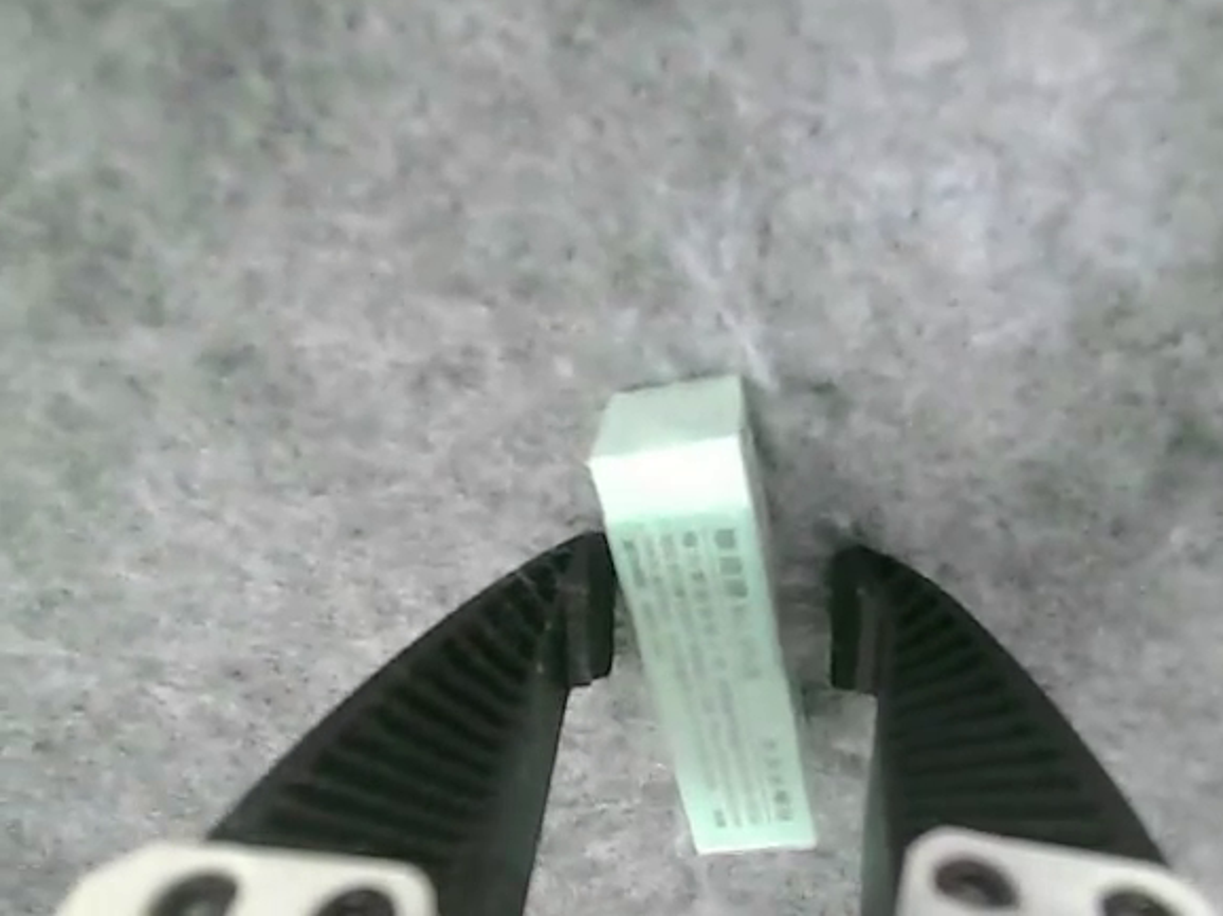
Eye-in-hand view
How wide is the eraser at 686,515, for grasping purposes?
0.018m

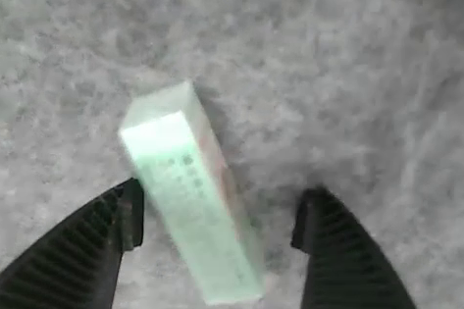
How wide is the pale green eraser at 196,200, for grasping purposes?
0.022m

